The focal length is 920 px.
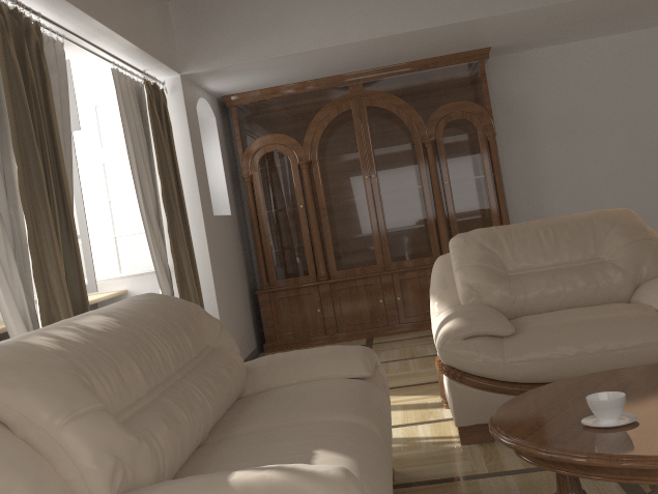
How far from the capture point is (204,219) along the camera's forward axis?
6724mm

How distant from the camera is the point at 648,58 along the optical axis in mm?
8389

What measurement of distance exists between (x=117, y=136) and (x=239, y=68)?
3.44 feet

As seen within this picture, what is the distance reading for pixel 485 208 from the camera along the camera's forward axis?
7985 millimetres

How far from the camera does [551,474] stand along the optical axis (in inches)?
139

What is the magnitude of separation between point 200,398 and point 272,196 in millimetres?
5357

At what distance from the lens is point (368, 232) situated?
8054 mm

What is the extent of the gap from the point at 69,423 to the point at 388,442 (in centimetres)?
121

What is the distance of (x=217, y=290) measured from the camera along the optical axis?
677cm

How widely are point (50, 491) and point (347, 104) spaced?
6380 mm

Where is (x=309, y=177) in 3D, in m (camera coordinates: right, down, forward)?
(-0.17, -0.61, 8.05)

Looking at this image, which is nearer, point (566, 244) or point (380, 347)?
point (566, 244)

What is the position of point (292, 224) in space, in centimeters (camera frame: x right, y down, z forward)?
(-32, -20, 810)

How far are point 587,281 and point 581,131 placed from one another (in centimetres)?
424

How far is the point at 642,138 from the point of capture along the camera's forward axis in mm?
8424

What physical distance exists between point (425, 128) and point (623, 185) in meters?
1.92

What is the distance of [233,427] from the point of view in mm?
2961

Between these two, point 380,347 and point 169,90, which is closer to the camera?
point 169,90

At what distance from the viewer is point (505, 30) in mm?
7198

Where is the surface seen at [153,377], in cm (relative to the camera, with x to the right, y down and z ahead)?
(-51, 38, 265)

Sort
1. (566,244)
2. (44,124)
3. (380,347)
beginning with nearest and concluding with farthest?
1. (44,124)
2. (566,244)
3. (380,347)

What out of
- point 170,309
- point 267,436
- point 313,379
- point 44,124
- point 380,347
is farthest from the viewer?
point 380,347

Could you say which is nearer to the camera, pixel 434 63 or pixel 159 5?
pixel 159 5
